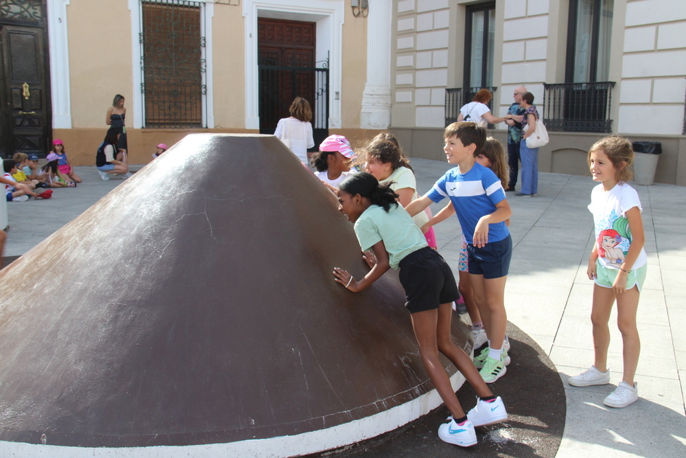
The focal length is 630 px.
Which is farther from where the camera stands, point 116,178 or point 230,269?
point 116,178

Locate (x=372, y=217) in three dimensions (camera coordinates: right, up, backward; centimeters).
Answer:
(13, 5, -287)

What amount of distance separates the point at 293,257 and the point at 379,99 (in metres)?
14.8

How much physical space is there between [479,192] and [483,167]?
15cm

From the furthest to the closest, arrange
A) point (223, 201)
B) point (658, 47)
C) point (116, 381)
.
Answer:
point (658, 47) > point (223, 201) > point (116, 381)

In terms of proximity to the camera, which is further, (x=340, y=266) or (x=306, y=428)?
(x=340, y=266)

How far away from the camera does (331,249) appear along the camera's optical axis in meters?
3.24

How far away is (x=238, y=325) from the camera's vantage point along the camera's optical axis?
108 inches

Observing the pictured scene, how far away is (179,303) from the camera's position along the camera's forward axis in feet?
9.09

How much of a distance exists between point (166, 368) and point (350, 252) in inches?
46.1

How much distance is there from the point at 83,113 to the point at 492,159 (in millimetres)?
12098

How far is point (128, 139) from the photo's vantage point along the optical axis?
46.7ft

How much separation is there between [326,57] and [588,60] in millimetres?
6598

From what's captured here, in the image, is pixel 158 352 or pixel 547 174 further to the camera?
pixel 547 174

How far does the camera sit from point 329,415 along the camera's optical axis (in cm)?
264

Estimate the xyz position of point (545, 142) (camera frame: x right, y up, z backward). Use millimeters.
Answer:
(3266, 1397, -10172)

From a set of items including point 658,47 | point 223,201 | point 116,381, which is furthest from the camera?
point 658,47

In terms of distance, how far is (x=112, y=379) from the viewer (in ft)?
8.41

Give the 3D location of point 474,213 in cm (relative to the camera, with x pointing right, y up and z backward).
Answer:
(70, 8, -333)

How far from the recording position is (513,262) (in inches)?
244

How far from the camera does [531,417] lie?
122 inches

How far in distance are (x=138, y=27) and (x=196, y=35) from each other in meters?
1.39

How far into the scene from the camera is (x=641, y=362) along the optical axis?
3.78 metres
